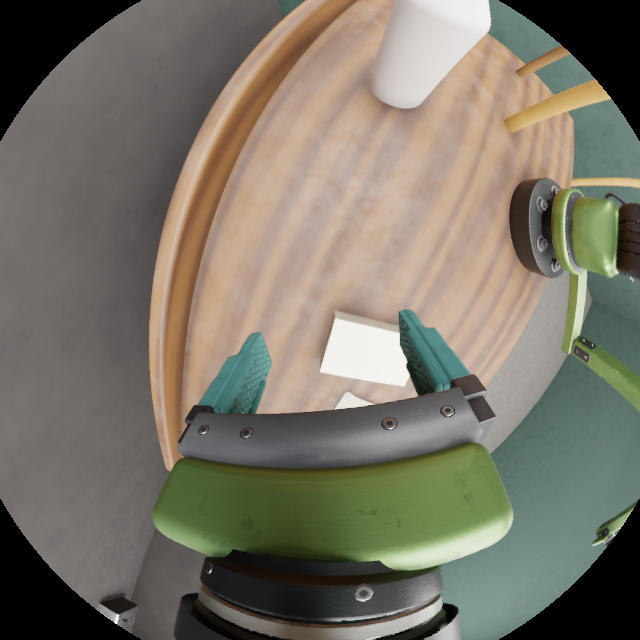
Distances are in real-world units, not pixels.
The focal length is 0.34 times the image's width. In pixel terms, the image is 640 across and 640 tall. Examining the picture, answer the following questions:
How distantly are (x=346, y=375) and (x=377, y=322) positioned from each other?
84 millimetres

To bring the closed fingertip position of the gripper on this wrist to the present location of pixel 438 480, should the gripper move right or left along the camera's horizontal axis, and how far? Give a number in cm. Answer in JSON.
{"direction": "right", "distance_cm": 1.8}

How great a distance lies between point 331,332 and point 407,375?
0.132 meters

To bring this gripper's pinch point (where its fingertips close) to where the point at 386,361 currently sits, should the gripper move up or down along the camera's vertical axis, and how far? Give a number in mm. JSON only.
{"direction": "down", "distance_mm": 43}

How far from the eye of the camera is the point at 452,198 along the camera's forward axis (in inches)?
9.06

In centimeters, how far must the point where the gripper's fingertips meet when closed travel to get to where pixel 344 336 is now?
12.3

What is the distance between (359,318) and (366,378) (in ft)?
0.281

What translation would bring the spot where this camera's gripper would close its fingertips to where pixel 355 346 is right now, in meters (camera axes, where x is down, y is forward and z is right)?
(0.021, 0.125, 0.037)

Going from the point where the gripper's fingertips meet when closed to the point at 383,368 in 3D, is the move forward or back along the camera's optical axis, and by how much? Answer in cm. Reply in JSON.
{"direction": "forward", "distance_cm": 13.8}

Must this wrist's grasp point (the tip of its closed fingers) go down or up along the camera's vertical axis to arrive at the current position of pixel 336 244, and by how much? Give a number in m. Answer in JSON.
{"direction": "up", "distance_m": 0.106}

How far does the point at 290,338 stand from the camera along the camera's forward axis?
309mm

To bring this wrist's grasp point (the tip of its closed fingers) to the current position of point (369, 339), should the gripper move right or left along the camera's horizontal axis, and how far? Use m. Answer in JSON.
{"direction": "right", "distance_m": 0.055}

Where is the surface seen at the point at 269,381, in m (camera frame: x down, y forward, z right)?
(0.098, 0.338, -0.081)

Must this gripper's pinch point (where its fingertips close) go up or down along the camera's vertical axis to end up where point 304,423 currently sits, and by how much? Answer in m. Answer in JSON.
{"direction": "down", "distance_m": 0.018}

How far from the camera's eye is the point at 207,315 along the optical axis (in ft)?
0.975

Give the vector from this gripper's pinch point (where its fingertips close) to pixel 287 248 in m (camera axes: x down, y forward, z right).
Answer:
(-0.102, 0.110, -0.048)

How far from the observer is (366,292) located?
28.3 cm

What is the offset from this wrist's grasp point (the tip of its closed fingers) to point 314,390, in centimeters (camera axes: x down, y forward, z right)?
(10.0, 19.0, -1.7)

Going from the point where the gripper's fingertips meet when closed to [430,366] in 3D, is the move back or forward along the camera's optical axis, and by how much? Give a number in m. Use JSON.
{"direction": "back", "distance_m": 0.067}

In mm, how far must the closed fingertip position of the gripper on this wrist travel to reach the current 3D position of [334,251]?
149
